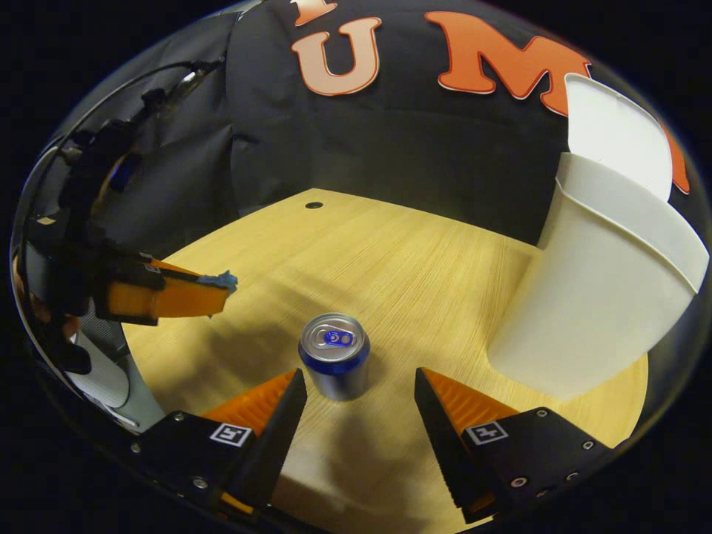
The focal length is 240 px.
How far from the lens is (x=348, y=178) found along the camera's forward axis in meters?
0.699

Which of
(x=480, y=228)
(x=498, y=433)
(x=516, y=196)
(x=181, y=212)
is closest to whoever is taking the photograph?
(x=498, y=433)

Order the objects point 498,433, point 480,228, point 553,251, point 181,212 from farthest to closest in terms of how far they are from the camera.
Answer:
point 181,212, point 480,228, point 553,251, point 498,433

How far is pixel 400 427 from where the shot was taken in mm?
189

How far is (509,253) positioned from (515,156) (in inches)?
9.49

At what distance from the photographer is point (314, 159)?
713 millimetres

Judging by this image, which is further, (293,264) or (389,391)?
(293,264)

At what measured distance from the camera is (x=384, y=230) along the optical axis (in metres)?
0.534

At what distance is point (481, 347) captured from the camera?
26.6 centimetres

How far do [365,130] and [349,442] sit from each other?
69.3 cm

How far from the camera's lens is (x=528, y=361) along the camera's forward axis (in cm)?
19.0

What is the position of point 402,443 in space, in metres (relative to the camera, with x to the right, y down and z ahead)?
(0.046, 0.198, 0.171)

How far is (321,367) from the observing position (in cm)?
16.5

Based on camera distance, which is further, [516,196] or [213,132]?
[213,132]

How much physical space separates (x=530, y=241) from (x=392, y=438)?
0.555 metres

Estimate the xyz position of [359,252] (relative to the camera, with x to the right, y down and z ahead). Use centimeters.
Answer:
(0.6, -3.2, 46.1)

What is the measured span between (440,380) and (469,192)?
0.520 m

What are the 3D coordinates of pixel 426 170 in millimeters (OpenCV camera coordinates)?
(172, -271, 526)

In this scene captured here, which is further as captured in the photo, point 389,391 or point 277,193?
point 277,193

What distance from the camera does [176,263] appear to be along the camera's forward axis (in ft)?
1.487

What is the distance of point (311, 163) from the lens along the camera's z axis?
2.376ft

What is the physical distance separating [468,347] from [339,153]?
653mm

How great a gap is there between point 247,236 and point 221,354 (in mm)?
354
